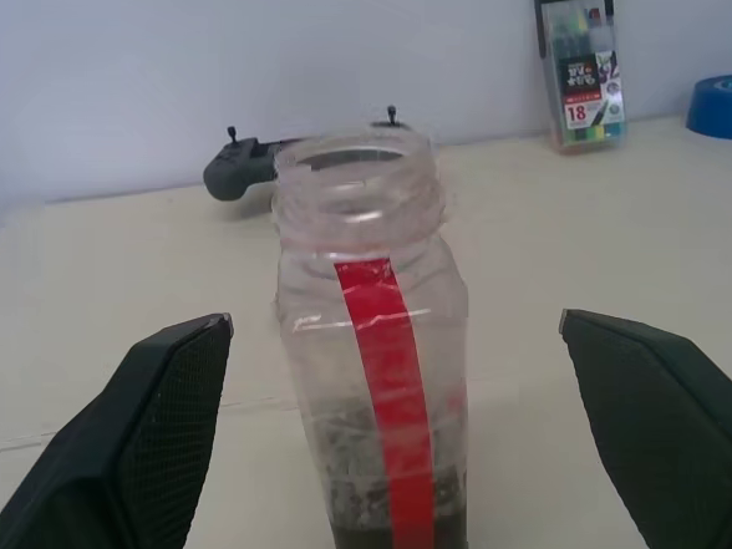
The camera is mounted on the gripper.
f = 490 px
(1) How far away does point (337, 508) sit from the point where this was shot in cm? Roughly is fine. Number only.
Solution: 13
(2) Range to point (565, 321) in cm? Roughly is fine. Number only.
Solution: 10
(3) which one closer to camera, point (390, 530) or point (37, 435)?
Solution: point (390, 530)
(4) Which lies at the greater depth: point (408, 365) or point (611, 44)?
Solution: point (611, 44)
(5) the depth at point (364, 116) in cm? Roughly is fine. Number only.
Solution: 57
